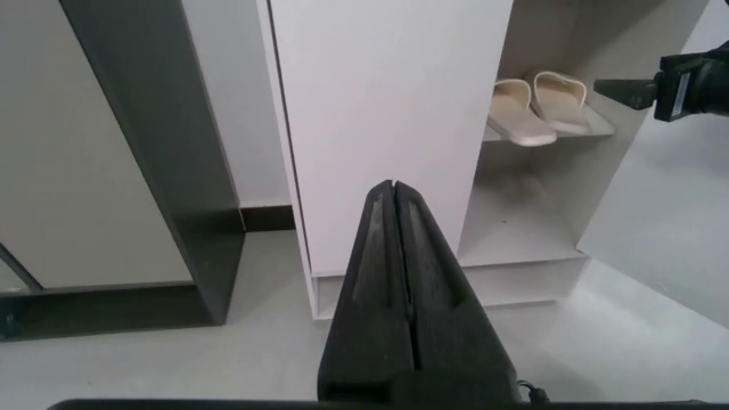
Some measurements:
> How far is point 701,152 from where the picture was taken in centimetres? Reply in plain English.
41.9cm, roughly.
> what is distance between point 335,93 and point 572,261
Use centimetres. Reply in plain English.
That's roughly 48.9cm.
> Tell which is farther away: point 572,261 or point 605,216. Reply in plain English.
That's point 572,261.
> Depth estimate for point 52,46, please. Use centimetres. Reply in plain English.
Point 52,46 sits about 33.4cm away.
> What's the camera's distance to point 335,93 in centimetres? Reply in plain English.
38.7cm or so.
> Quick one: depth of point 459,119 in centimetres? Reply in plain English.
It's about 41.9cm away.
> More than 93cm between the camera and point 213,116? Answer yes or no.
no
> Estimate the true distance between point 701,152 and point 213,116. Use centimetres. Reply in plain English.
Just about 69.6cm.
